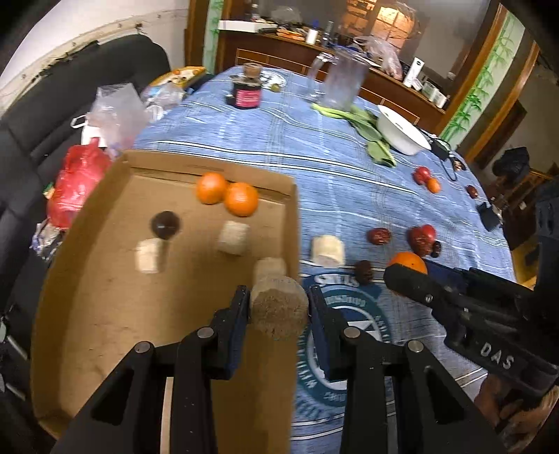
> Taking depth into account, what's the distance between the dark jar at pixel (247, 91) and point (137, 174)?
24.2 centimeters
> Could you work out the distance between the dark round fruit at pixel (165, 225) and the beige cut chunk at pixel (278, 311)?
12.9 centimeters
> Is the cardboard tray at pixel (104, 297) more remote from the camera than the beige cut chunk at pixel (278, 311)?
yes
